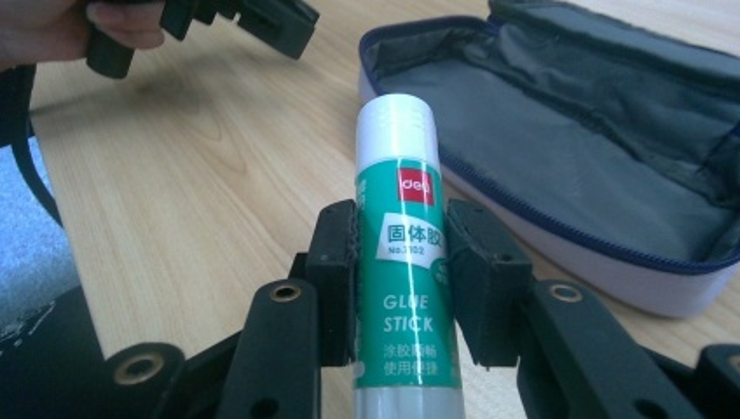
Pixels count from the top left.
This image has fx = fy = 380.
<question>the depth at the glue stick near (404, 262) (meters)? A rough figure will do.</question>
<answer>Roughly 0.09 m</answer>
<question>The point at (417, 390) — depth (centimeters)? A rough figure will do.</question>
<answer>Roughly 7 cm</answer>
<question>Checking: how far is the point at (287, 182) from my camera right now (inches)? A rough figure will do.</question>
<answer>Roughly 9 in</answer>
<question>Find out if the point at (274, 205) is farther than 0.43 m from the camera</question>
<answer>No</answer>
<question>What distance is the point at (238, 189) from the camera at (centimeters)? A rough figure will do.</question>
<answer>Roughly 22 cm</answer>
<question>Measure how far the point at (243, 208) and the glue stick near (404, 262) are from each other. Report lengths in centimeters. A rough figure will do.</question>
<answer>Roughly 15 cm</answer>
